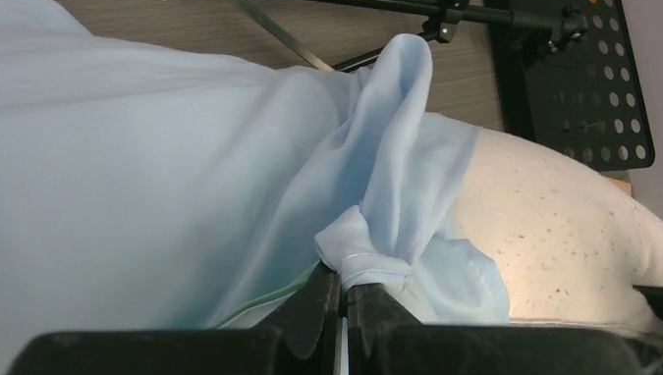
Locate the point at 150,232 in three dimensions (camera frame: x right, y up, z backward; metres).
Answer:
(-0.094, -0.023, -0.224)

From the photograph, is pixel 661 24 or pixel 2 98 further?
pixel 661 24

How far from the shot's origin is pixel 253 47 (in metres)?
0.479

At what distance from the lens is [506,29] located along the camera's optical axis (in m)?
0.588

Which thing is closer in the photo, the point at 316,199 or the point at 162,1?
the point at 316,199

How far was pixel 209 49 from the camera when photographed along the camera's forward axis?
460 mm

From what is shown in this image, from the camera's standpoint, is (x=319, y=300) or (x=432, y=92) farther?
(x=432, y=92)

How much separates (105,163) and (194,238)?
0.060m

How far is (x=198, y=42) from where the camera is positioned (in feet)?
1.498

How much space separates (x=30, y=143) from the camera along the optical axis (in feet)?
0.728

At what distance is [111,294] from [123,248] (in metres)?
0.024

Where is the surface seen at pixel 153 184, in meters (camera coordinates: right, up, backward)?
(-0.094, 0.002, -0.228)

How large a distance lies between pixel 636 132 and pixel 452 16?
15.89 inches

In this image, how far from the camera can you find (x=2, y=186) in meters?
0.216

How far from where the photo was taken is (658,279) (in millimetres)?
266

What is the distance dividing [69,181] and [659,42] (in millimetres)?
831

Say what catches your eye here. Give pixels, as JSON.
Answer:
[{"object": "pillowcase", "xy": [379, 236]}]

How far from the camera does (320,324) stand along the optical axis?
0.080 meters
